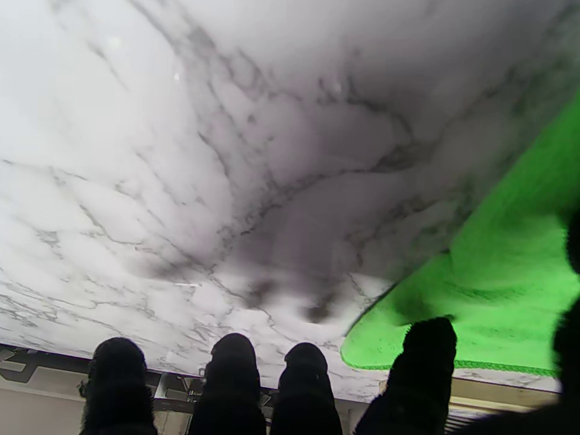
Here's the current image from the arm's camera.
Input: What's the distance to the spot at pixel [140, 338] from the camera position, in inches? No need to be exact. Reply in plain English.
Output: Maybe 12 in.
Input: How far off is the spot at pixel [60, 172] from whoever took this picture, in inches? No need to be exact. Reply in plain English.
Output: That's 4 in.
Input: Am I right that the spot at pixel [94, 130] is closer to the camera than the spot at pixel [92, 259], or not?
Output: Yep.
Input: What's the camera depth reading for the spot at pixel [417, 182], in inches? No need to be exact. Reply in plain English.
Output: Close to 3 in.
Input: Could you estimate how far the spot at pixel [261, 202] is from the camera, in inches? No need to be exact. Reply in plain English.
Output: The camera is 4 in from the spot at pixel [261, 202].
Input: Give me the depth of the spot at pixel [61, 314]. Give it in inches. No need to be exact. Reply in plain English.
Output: The camera is 11 in from the spot at pixel [61, 314].
